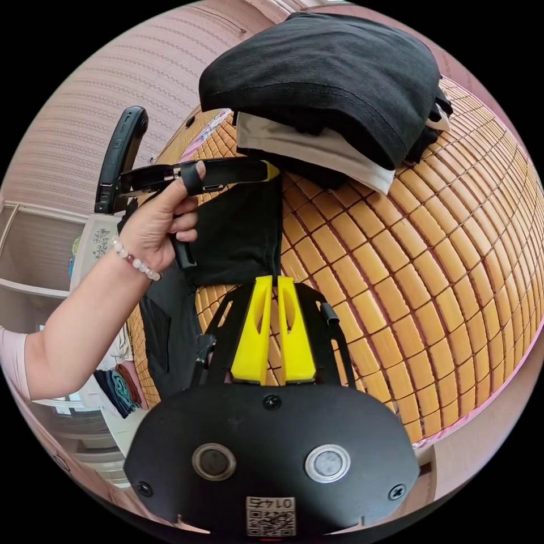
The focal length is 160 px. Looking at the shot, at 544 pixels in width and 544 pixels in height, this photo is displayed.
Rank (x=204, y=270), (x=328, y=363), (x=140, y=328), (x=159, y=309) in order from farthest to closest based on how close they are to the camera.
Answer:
1. (x=140, y=328)
2. (x=159, y=309)
3. (x=204, y=270)
4. (x=328, y=363)

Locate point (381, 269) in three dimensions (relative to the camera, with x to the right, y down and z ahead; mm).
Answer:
(100, -9, 127)

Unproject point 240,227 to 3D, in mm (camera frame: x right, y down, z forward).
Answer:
(-49, -77, 227)

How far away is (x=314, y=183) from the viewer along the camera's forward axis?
0.173 meters

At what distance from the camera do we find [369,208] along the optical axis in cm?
13.7

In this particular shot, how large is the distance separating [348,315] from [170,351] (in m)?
0.397

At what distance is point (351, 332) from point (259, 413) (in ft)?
0.404

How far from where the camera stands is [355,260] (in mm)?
142

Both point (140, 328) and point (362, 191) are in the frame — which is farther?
point (140, 328)

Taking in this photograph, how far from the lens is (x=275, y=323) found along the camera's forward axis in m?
0.178

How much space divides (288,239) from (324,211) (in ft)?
0.173

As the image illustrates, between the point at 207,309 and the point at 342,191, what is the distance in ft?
0.836

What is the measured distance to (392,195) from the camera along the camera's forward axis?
0.124m

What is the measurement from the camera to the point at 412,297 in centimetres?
10.9

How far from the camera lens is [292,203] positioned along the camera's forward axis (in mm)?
186

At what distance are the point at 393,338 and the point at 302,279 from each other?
10.9 centimetres

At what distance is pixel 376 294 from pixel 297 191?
152 millimetres

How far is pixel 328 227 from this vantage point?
159 mm

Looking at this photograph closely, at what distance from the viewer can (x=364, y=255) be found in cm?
13.7

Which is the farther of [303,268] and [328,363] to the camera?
[303,268]

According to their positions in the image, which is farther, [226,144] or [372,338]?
[226,144]

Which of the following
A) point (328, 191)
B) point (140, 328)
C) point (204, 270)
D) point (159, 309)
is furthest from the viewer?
point (140, 328)

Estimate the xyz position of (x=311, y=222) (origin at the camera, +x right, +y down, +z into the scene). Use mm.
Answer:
(43, -63, 170)
